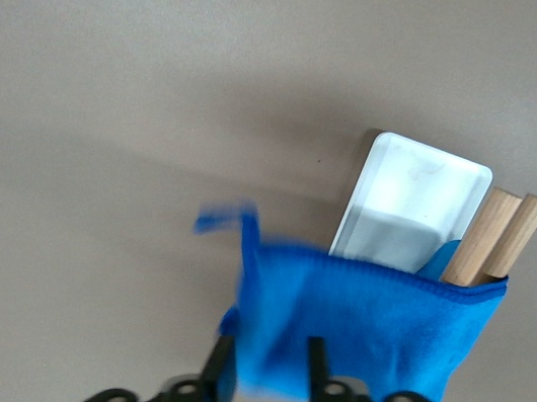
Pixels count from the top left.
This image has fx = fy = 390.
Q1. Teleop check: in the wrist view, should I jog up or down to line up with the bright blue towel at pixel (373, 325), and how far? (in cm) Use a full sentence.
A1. For the arm to point straight at the bright blue towel at pixel (373, 325), its up/down shift in the gripper's own frame is 1.0 cm up.

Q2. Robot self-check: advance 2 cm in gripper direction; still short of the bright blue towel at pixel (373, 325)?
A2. Yes

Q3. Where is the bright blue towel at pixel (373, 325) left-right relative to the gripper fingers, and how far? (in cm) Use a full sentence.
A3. The arm's lateral step to align the jaws with the bright blue towel at pixel (373, 325) is 4.9 cm right.

